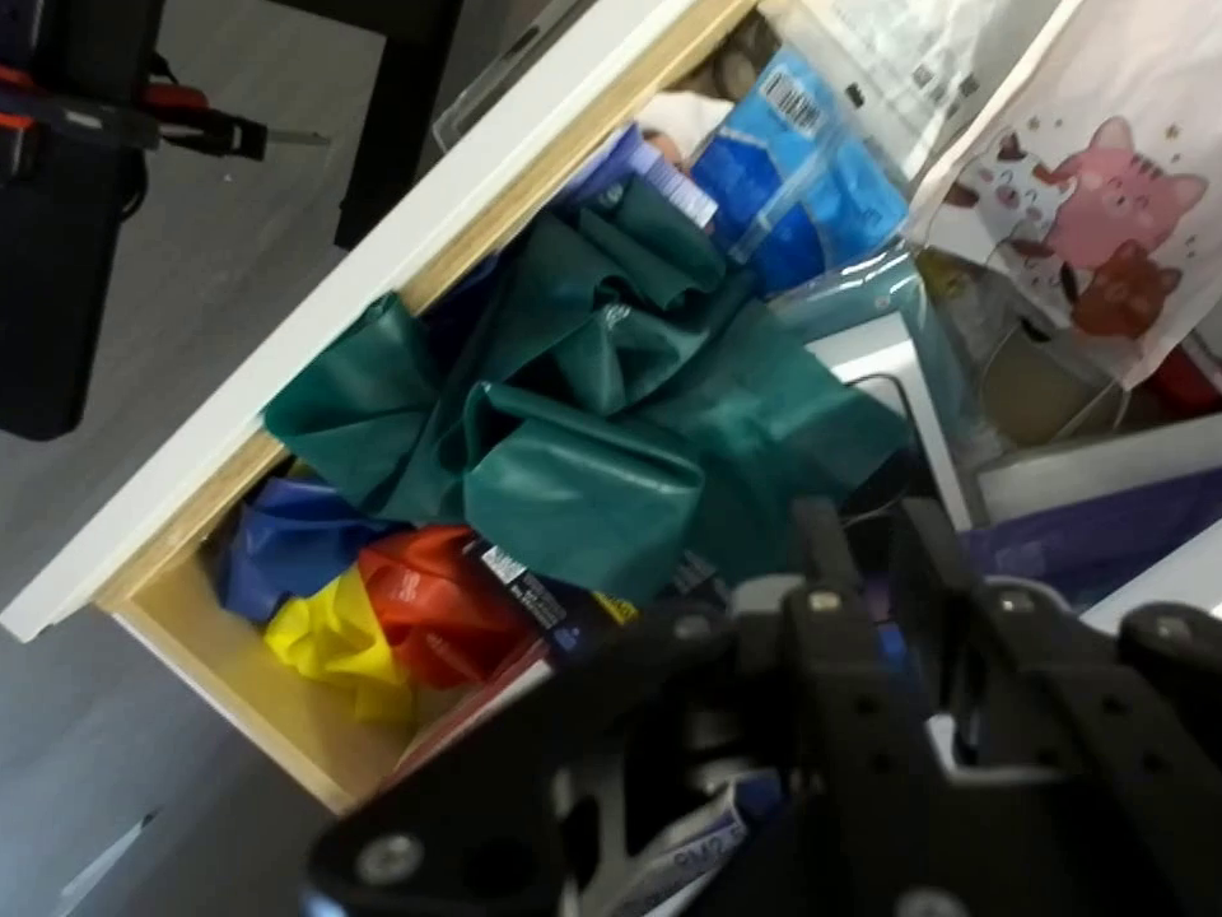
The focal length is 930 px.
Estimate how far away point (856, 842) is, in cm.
7.6
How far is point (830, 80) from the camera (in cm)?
43.5
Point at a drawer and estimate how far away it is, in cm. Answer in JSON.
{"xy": [133, 568], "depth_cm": 49.5}
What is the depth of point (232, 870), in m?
1.79
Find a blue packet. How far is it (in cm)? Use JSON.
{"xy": [812, 205], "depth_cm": 45.6}
